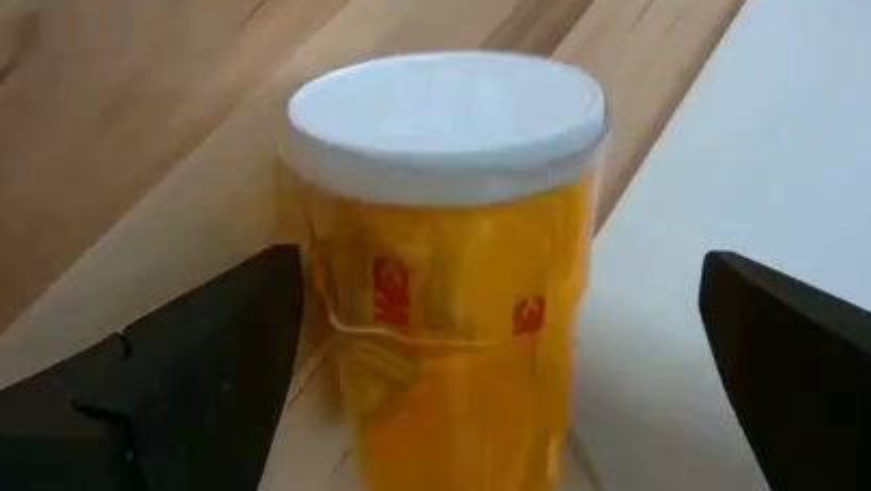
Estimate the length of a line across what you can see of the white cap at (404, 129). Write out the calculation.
Actual size ~ 4.3 cm
Edge pixels: (289, 129), (605, 129)
Size in the image = 605 - 289 = 316 px
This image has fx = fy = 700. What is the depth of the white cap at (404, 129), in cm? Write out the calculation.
Distance = focal length * actual size / size in the image = 700 * 4.3 / 316 = 9.5 cm
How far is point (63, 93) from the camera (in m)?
0.085
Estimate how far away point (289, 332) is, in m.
0.099
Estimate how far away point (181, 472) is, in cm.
6.9
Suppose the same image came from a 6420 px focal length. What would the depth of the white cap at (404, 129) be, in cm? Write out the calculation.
Distance = focal length * actual size / size in the image = 6420 * 4.3 / 316 = 87.4 cm
